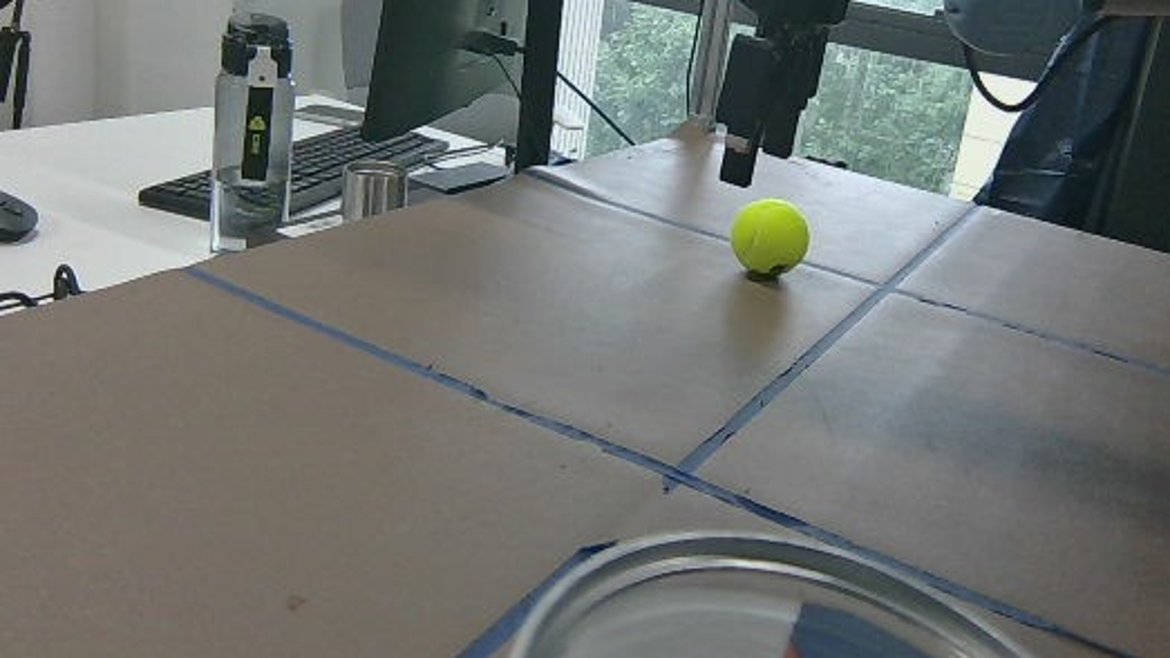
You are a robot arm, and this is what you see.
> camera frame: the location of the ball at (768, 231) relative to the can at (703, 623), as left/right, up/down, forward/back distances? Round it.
5 centimetres to the right, then 15 centimetres up, then 43 centimetres forward
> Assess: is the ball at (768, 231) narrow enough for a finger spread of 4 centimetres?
nope
